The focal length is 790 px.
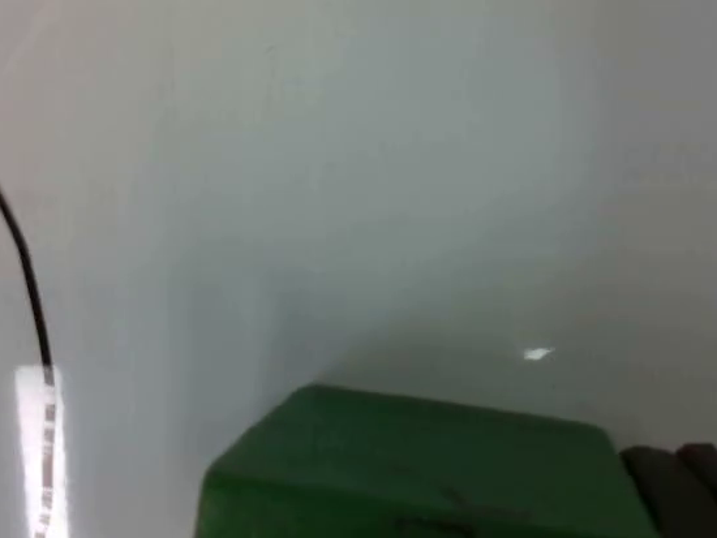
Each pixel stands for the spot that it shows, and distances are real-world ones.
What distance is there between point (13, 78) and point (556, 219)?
0.325ft

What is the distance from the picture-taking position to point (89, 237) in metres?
0.144

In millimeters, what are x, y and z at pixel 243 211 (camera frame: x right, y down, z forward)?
(-20, -10, 138)

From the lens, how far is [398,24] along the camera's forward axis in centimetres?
13.2

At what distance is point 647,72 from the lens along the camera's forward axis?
0.410ft

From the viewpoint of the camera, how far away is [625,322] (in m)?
0.126

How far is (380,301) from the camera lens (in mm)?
134

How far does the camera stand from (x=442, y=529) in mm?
88

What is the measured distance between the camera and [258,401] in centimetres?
13.9

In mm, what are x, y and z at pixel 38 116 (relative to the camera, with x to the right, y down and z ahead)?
(-57, -27, 145)

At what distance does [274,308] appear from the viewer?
0.138 meters

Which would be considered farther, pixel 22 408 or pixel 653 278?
pixel 22 408

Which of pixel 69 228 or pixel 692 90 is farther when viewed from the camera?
pixel 69 228

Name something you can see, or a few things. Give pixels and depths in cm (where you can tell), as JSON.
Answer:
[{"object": "circle", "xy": [17, 233], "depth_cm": 14.7}, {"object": "green cube", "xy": [433, 503]}]

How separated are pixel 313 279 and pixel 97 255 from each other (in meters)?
0.040

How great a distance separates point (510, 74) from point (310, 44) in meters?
0.034

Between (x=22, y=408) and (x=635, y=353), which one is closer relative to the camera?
(x=635, y=353)
